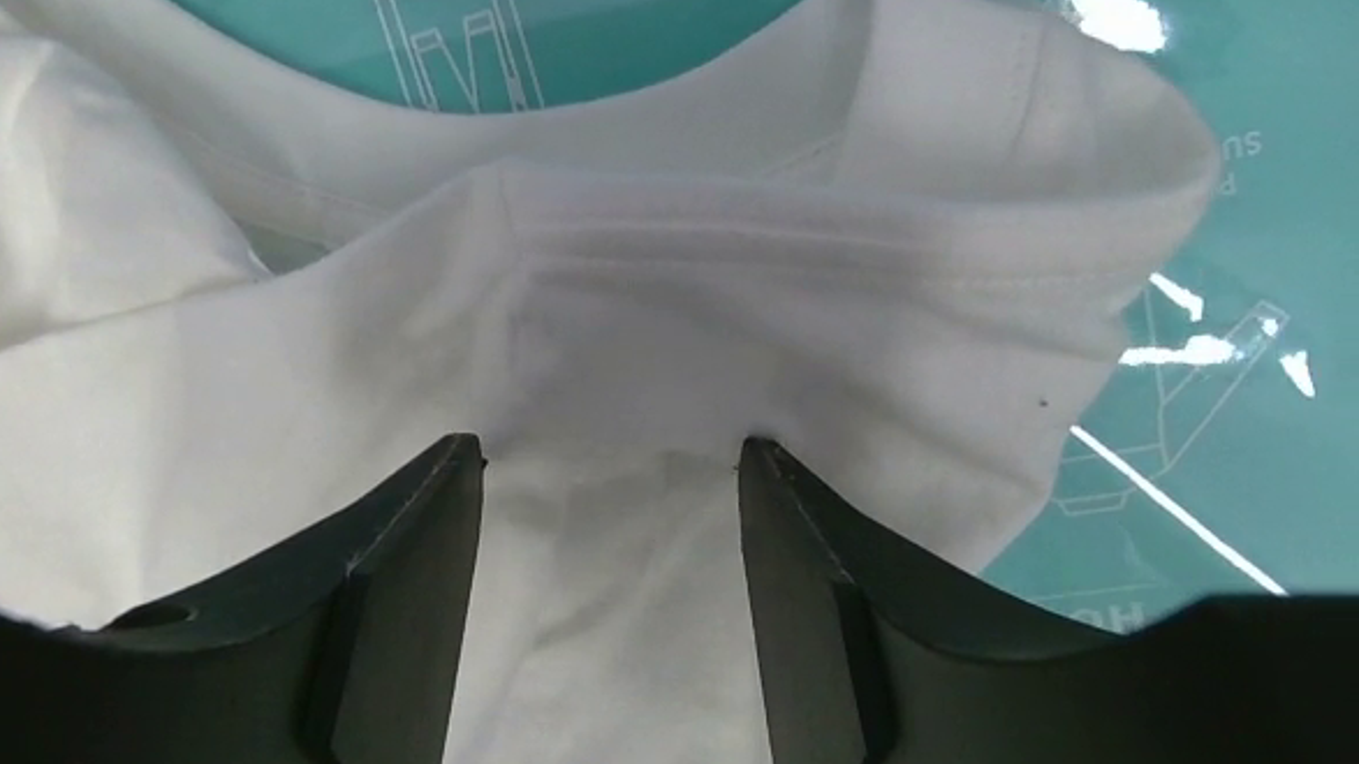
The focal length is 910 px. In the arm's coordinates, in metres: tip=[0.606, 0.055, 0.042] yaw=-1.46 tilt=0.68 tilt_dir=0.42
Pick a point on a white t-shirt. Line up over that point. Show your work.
White t-shirt: at (133, 325)
Where the gripper would land: (607, 450)
Offset right in the image ≈ -0.083 m
Offset up in the image ≈ 0.018 m
Image right, in the arm's axes = (cos(yaw), sin(yaw)) = (cos(-1.46), sin(-1.46)) = (0.111, -0.994)
Image up, in the arm's axes = (-sin(yaw), cos(yaw)) = (0.994, 0.111)
Move = offset right × image right + offset up × image up = -0.083 × (0.111, -0.994) + 0.018 × (0.994, 0.111) = (0.009, 0.085) m
New position = tip + move = (0.606, 0.055) + (0.009, 0.085) = (0.615, 0.140) m
Distance to move = √(0.009² + 0.085²) = 0.085 m
Lined up to begin with (within 0.02 m)? 0.085 ≥ 0.02, so no
